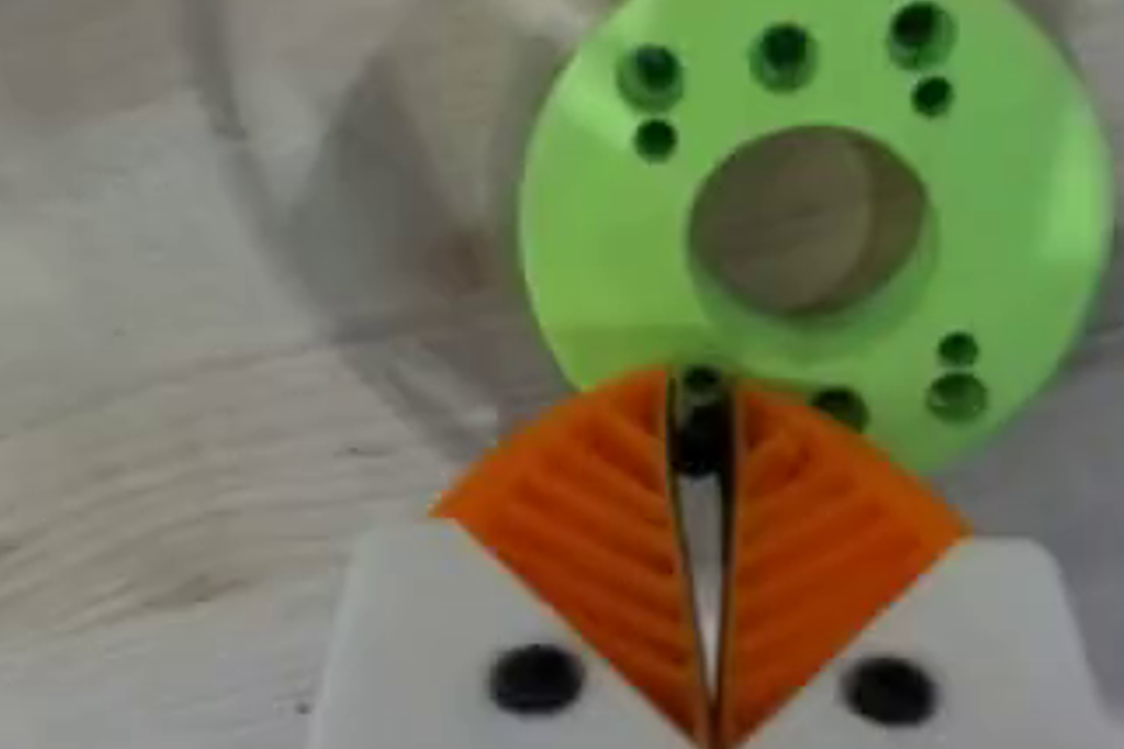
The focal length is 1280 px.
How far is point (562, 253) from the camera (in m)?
0.197
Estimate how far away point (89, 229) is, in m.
0.221
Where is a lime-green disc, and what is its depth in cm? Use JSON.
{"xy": [810, 29], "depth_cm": 18.2}
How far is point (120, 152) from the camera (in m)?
0.216
